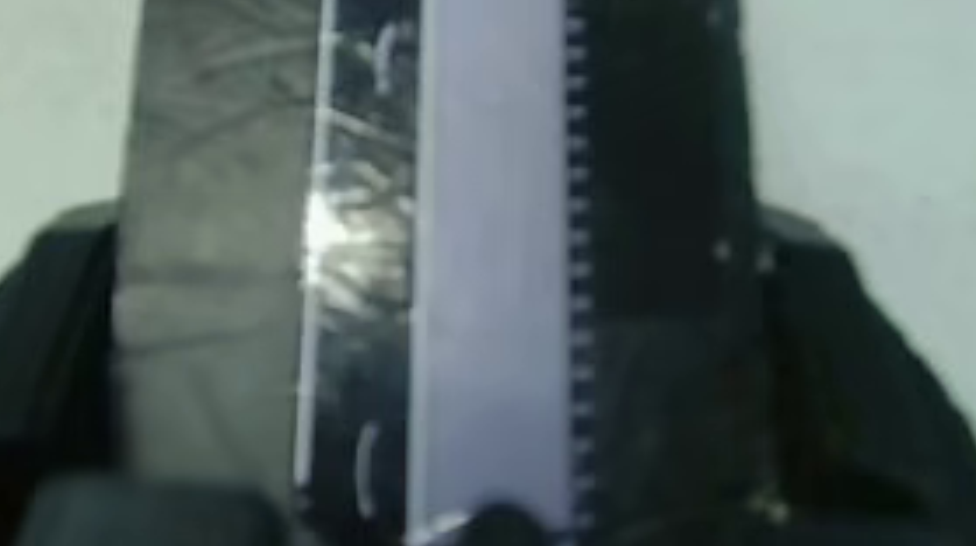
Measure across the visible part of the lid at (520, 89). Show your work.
Physical span ~ 5.9 cm
Edge pixels: (134, 89), (743, 89)
Apparent span = 743 - 134 = 609 px
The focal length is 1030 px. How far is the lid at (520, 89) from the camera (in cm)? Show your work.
Distance from the camera = focal length * physical span / apparent span = 1030 * 5.9 / 609 = 10.0 cm
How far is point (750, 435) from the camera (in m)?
0.091
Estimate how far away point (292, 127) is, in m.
0.097
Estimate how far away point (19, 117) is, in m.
0.146
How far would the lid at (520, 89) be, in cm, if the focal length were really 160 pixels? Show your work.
Distance from the camera = focal length * physical span / apparent span = 160 * 5.9 / 609 = 1.6 cm
